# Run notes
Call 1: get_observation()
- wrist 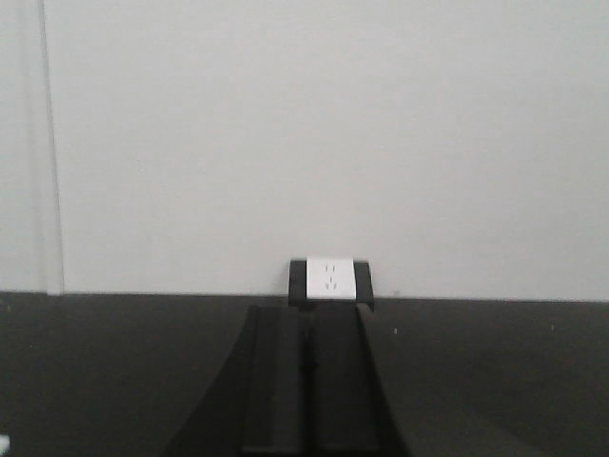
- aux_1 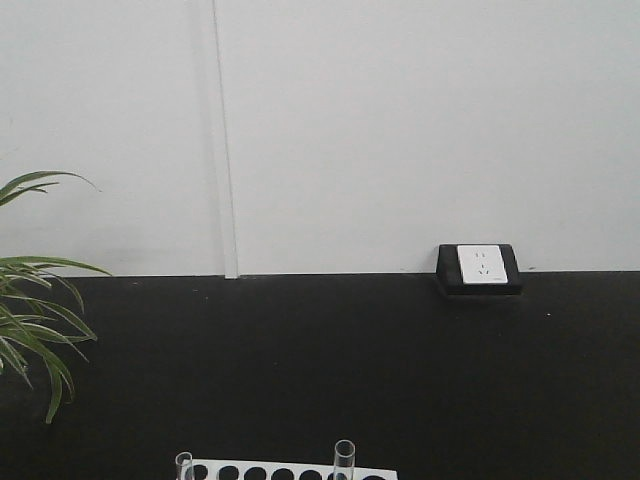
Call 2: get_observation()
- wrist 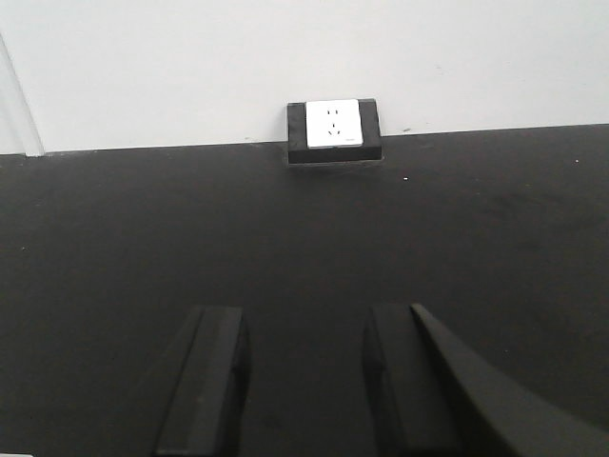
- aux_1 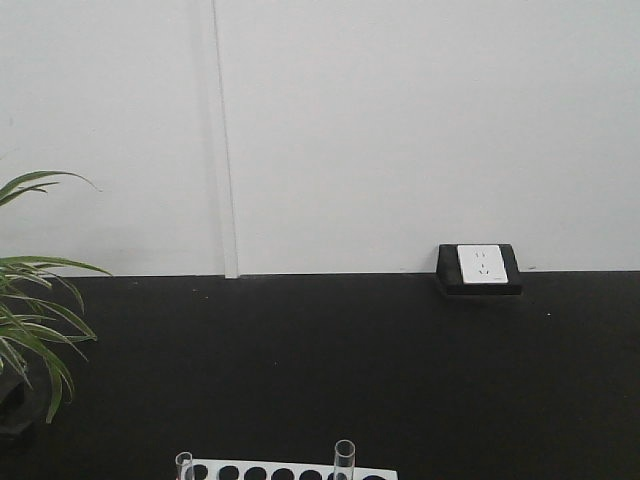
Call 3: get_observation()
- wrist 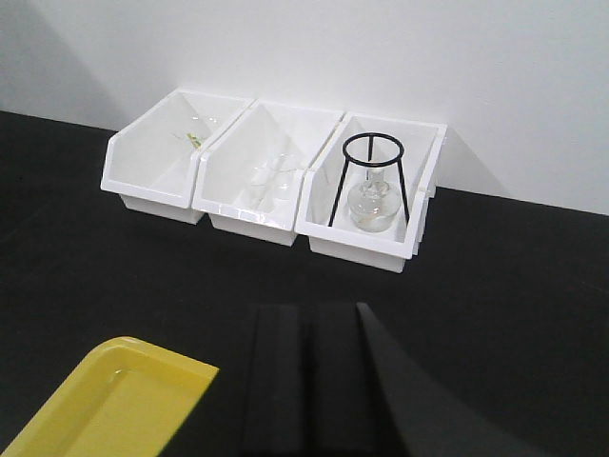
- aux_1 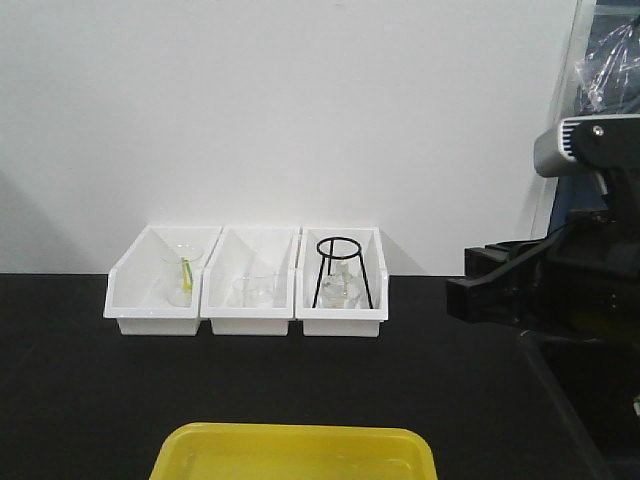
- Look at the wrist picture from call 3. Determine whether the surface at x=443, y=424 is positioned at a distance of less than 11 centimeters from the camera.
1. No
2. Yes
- 2. Yes
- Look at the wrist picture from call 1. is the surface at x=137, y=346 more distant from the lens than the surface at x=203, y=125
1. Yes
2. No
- 2. No
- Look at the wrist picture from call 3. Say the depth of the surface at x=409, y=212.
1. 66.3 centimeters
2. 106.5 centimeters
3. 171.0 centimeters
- 1. 66.3 centimeters
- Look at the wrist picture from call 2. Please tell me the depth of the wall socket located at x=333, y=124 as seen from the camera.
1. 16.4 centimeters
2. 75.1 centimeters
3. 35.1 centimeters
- 2. 75.1 centimeters
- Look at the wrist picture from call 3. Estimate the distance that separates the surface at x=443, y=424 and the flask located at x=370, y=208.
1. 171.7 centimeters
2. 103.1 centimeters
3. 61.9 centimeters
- 3. 61.9 centimeters
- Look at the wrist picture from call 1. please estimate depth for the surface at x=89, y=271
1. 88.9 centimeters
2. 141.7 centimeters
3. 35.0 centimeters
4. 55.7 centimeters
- 1. 88.9 centimeters
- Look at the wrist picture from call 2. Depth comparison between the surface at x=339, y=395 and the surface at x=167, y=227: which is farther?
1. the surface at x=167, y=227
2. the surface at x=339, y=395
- 1. the surface at x=167, y=227
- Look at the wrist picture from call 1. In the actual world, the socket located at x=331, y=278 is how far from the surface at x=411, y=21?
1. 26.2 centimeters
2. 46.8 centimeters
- 2. 46.8 centimeters
